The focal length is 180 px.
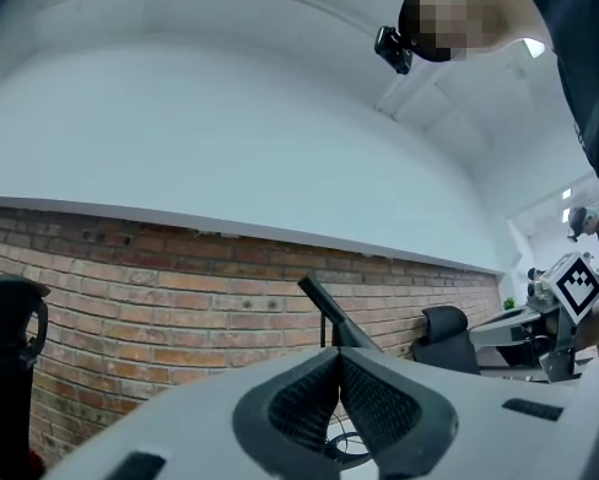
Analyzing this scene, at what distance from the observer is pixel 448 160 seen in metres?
1.72

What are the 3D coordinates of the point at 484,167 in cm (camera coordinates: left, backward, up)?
(-262.8, -182.8, 117.3)

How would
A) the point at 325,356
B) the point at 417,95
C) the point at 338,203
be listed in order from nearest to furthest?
the point at 325,356 → the point at 338,203 → the point at 417,95

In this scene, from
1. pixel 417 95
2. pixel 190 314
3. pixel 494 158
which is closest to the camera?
pixel 190 314

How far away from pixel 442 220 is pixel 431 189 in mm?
269

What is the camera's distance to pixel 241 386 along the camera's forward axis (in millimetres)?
67

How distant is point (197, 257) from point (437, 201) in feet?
4.91

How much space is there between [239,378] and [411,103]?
7.166 feet

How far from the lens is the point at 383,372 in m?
0.07

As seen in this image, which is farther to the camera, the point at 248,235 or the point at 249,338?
the point at 248,235

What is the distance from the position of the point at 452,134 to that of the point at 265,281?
2.79 m

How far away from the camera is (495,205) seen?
1.65 metres

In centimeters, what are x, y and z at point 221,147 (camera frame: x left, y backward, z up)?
(29.7, -65.9, 34.1)

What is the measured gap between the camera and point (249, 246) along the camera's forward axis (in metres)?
0.69

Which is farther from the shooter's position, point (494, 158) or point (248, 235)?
point (494, 158)

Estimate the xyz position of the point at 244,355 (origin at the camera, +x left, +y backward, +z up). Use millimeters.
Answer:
(188, -534, -363)

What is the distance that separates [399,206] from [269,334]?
870 mm

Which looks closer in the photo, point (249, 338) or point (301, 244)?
point (249, 338)

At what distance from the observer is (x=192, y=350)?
49.4 centimetres

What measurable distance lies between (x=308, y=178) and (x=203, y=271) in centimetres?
52.0

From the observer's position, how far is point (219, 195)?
22.96 inches

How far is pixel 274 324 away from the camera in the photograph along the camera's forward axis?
606 millimetres

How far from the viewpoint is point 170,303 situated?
53.1cm
